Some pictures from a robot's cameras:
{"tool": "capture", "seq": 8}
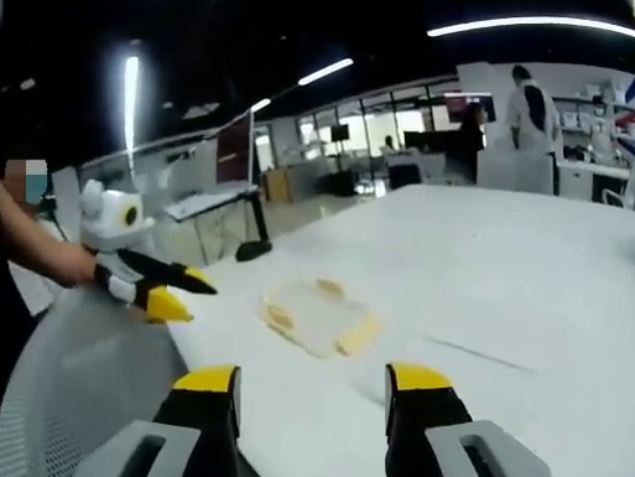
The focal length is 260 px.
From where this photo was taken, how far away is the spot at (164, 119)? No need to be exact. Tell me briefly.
The spot at (164, 119) sits 4.0m from the camera.

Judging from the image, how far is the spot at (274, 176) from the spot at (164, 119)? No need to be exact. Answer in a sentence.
distance from the spot at (274, 176) to the spot at (164, 119) is roughly 2.5m

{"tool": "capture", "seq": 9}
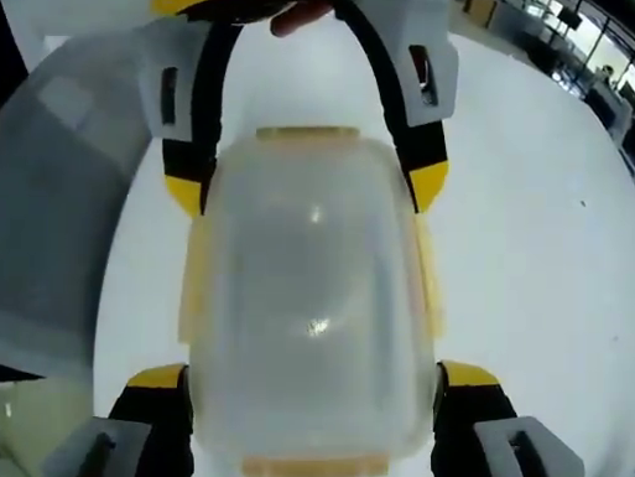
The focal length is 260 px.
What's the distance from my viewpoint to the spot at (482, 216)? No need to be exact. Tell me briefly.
From the lens, the spot at (482, 216) is about 0.2m away.

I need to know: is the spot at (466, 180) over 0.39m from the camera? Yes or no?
No.

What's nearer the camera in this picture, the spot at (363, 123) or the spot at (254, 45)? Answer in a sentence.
Between the spot at (254, 45) and the spot at (363, 123), the nearer to the camera turns out to be the spot at (363, 123).

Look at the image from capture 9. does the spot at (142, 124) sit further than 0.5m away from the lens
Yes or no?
No.

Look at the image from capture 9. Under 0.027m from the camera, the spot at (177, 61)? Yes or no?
No.

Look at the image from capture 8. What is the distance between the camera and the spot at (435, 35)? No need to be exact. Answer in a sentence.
Seen from the camera, the spot at (435, 35) lies at a depth of 2.8m.

